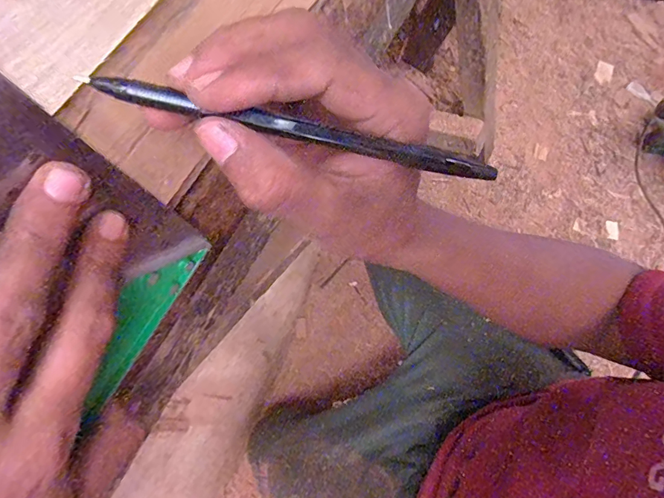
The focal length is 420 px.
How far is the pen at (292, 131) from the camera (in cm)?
15.9
